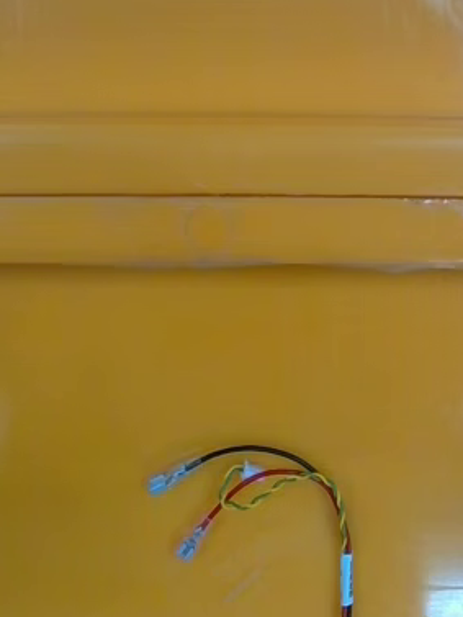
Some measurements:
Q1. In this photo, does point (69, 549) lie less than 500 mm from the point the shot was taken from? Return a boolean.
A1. True

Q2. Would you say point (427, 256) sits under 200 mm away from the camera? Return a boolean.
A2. True

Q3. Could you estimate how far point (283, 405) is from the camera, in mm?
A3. 230 mm

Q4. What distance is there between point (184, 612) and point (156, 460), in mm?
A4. 70 mm

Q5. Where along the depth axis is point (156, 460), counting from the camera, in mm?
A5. 236 mm

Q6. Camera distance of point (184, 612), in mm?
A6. 251 mm

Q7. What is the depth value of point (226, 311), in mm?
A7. 223 mm

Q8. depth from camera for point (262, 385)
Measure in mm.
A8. 229 mm

